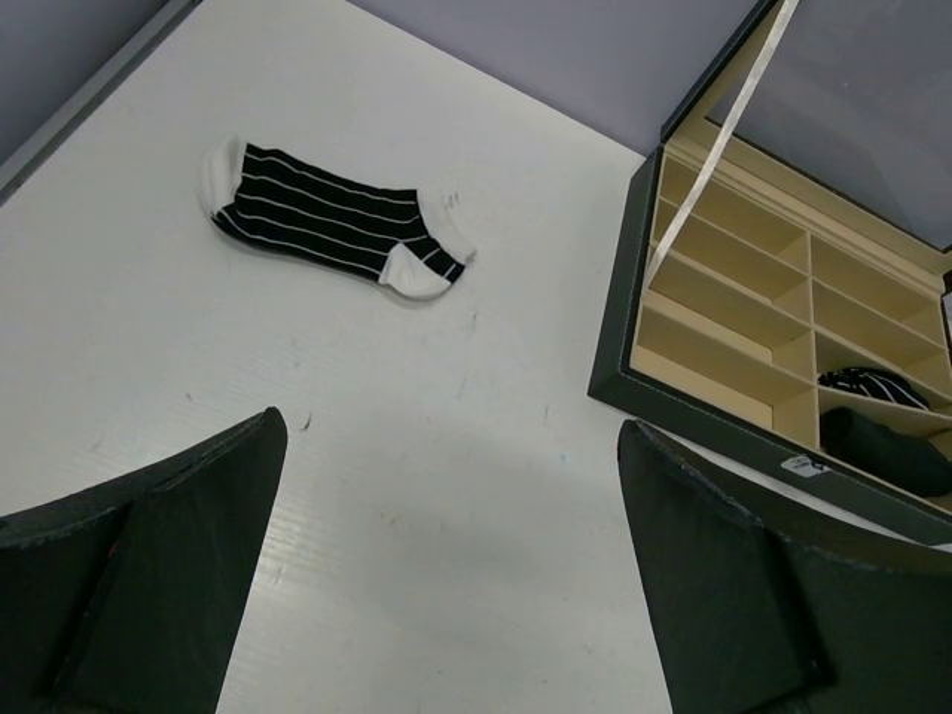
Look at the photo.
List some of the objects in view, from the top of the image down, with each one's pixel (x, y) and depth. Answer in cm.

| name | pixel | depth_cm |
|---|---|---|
| black striped sock | [275, 201] | 40.0 |
| black storage box | [818, 241] | 55.0 |
| black striped sock | [879, 384] | 48.3 |
| black rolled sock | [911, 463] | 45.9 |

